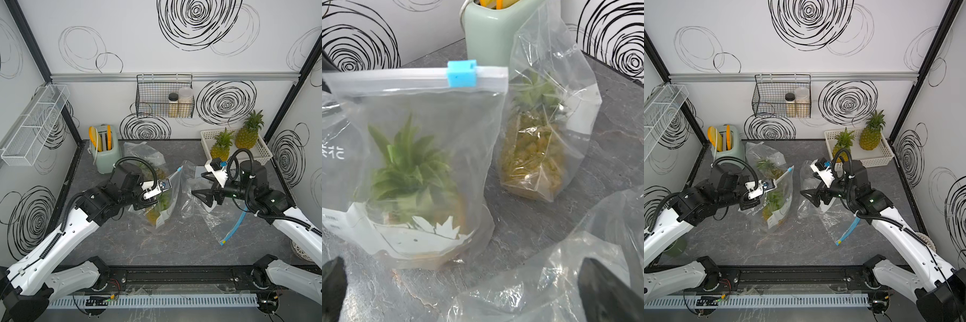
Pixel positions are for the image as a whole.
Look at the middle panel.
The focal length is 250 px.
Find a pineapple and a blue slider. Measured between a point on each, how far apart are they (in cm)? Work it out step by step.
Pineapple: pixel (414, 176), depth ≈ 21.1 cm
Blue slider: pixel (462, 73), depth ≈ 14.2 cm
Difference in the image plane ≈ 7.9 cm
Depth difference = 21.1 - 14.2 = 6.9 cm
Distance = √(difference in the image plane² + depth difference²) = √(7.9² + 6.9²) = 10.5 cm
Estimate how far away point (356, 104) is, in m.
0.171
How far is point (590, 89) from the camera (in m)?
0.361
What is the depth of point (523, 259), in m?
0.353
